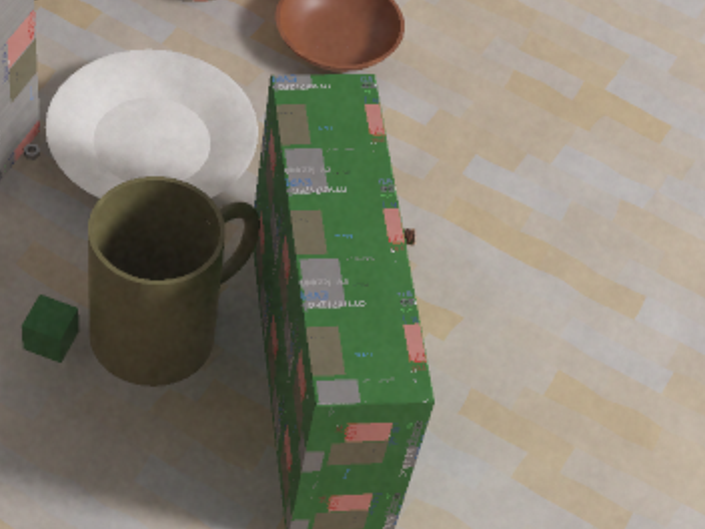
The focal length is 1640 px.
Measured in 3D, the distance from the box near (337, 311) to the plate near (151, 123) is 31.1 cm.
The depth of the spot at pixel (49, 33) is 116.0 cm.
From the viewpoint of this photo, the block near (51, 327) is 98.2 cm away.
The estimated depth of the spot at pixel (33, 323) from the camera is 98.2 cm.
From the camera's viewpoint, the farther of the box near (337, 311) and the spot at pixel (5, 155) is the spot at pixel (5, 155).
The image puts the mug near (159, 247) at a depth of 100.8 cm.
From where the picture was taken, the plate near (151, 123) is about 111.7 cm away.
